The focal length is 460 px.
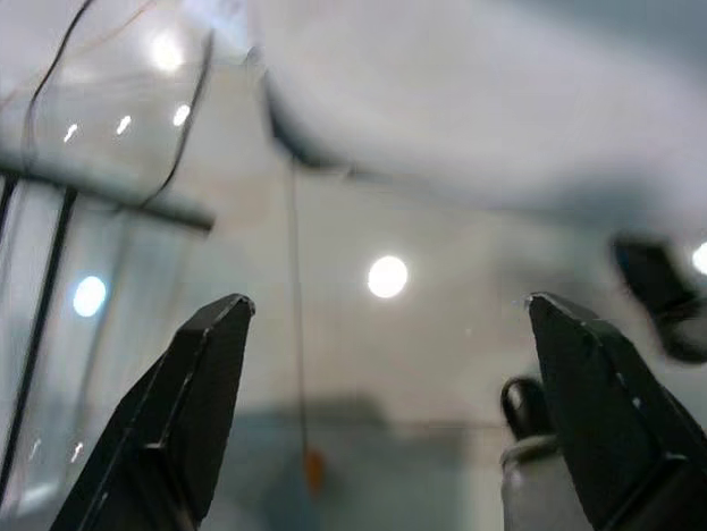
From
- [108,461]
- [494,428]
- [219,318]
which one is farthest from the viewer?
[494,428]

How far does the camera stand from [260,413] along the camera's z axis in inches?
30.31

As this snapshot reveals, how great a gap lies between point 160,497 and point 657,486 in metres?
0.074

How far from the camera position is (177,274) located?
83.4cm

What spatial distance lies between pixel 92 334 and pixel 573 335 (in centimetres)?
95.1

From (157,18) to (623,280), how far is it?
92.2 centimetres

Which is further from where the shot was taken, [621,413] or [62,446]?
[62,446]

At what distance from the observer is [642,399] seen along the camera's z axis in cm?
7.2

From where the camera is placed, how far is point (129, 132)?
87.5 cm

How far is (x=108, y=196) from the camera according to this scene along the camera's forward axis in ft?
2.847

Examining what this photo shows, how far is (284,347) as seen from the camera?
768mm

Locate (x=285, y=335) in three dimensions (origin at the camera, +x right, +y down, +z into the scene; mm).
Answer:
(-113, 116, 770)

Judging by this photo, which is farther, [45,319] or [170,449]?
[45,319]

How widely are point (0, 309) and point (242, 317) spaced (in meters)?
1.075

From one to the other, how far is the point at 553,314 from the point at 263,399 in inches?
28.51

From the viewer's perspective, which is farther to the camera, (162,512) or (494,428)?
(494,428)

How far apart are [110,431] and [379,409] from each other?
0.683m

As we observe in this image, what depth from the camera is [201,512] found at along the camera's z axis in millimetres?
79

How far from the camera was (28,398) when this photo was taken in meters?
0.892

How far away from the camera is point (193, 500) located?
7.6cm

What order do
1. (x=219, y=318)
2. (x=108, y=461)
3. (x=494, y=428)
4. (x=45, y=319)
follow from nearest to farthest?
(x=108, y=461) → (x=219, y=318) → (x=494, y=428) → (x=45, y=319)

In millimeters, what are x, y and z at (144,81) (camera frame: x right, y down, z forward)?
(-394, -349, 872)

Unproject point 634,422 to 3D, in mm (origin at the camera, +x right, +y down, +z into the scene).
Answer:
(44, 24, 71)
